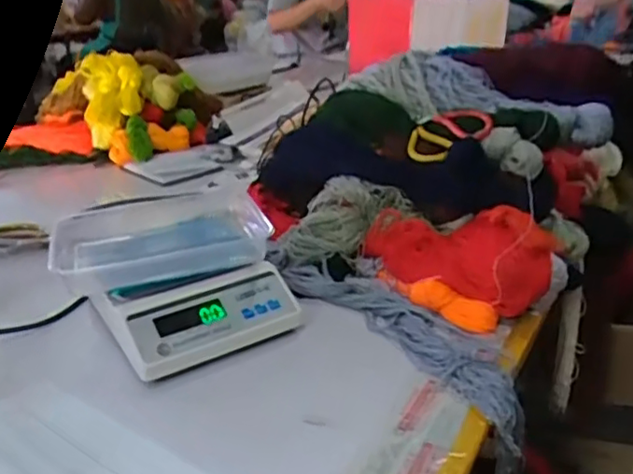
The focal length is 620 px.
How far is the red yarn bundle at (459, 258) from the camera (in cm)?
76.5
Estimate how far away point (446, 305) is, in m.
0.724
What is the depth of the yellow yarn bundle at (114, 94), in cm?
140.7
